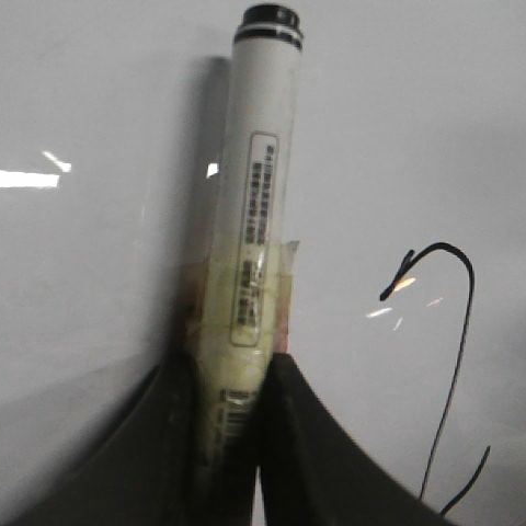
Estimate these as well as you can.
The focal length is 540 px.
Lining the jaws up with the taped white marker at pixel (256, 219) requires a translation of 5 millimeters right and 42 millimeters up.
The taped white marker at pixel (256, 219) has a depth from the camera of 96 millimeters.
